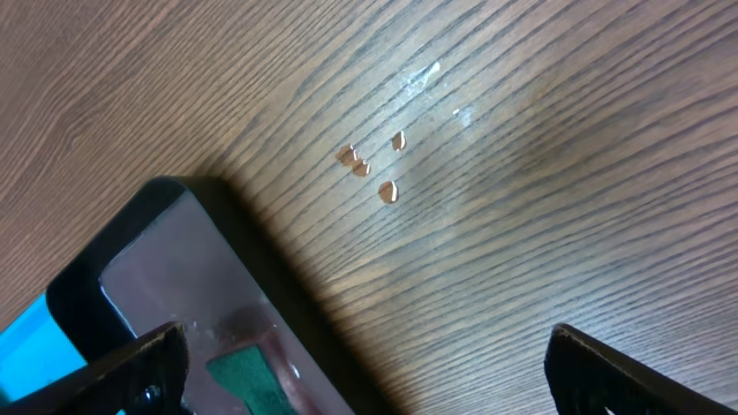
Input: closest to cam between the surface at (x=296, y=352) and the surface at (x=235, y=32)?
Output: The surface at (x=235, y=32)
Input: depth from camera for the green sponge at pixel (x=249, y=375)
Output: 261 mm
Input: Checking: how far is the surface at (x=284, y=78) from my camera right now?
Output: 229 mm
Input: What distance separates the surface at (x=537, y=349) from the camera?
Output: 226 mm
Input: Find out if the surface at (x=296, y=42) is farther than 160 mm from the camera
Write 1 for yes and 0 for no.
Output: 1
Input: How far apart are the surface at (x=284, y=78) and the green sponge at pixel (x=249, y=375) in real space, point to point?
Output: 202 mm
